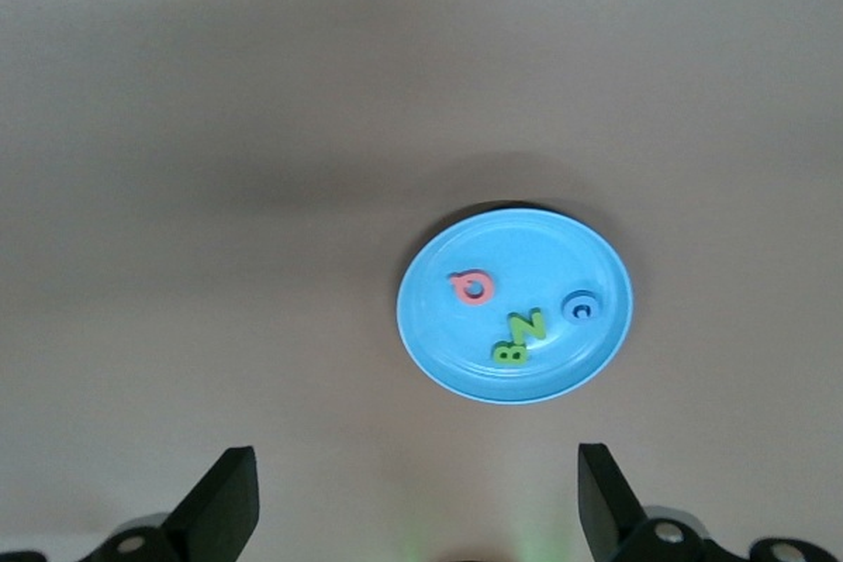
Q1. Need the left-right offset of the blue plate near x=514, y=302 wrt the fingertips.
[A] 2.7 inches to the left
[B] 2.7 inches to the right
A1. B

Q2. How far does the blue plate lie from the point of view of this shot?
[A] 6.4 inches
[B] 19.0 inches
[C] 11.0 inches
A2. B

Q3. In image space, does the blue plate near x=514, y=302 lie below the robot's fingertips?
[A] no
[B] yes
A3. A

